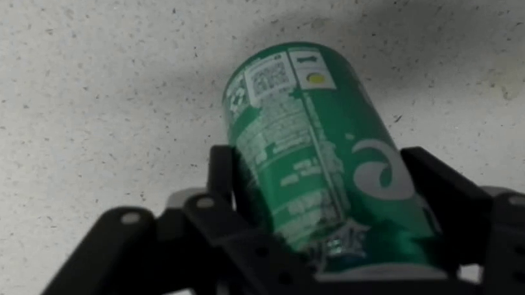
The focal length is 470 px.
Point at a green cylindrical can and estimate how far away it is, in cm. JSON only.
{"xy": [338, 202], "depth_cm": 12.5}
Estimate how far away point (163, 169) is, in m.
0.314
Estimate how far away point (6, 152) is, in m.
0.286
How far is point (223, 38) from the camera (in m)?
0.262
